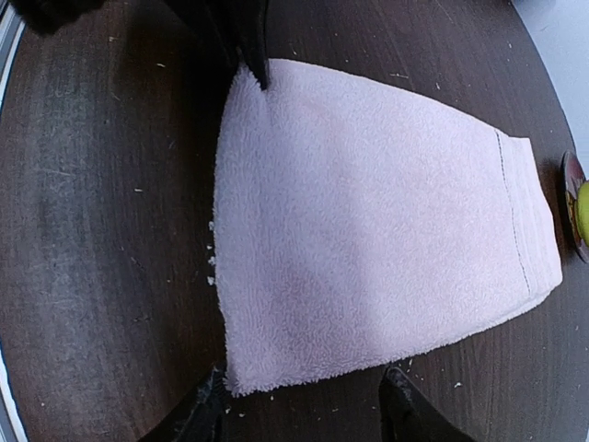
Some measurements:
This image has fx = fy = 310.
Next target the pink towel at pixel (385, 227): what gripper-frame move gets the fingertips there?
[1] left: 4.3 centimeters, up: 1.9 centimeters and forward: 8.2 centimeters [2] right: 4.3 centimeters, up: 1.9 centimeters and forward: 8.2 centimeters
Answer:
[2]
